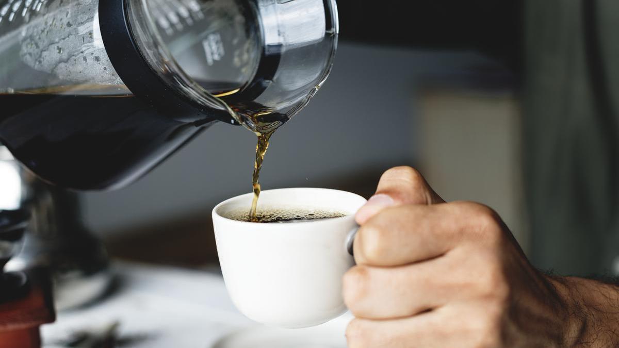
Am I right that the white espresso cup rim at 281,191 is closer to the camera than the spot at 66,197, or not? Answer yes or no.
yes
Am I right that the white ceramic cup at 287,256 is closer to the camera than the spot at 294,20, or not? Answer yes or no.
yes
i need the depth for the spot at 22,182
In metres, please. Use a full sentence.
The spot at 22,182 has a depth from the camera of 0.619 metres.
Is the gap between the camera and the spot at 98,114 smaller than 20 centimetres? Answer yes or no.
no
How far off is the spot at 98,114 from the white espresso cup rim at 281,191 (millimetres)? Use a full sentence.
Measured in 3D, the distance from the white espresso cup rim at 281,191 to the spot at 98,114 is 109 millimetres.
